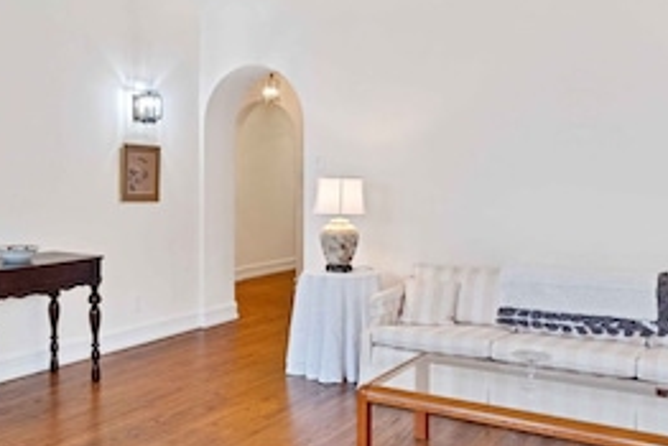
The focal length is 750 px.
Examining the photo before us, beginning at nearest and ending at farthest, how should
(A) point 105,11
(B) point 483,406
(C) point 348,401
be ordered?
(B) point 483,406
(C) point 348,401
(A) point 105,11

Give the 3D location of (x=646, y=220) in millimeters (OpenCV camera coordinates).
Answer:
(1850, -18, 4611)

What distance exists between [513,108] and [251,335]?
267 centimetres

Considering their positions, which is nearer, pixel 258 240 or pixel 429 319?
pixel 429 319

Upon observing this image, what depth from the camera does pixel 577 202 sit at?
4.78m

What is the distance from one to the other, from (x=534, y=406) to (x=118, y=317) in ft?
10.2

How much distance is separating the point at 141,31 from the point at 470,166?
258cm

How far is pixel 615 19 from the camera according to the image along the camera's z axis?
15.2 feet

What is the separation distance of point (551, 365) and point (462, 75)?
212 centimetres

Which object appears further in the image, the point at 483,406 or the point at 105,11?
the point at 105,11

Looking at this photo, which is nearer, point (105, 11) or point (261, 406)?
point (261, 406)

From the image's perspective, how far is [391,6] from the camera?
5.30 metres

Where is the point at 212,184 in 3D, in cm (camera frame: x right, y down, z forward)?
(-104, -33, 632)

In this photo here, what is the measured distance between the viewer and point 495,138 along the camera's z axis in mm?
5006

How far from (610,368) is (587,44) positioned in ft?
6.75

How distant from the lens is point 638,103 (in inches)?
181

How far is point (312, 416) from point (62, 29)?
2.98 meters

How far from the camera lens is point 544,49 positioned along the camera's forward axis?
4823 mm

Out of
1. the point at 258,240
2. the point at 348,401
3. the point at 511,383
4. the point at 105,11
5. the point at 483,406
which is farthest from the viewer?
the point at 258,240

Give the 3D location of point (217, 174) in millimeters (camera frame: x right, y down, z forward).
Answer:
(-1001, -416, 6370)

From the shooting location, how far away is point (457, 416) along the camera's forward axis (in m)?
2.91

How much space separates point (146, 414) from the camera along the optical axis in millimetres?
3942

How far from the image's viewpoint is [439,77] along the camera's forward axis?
5.17 m
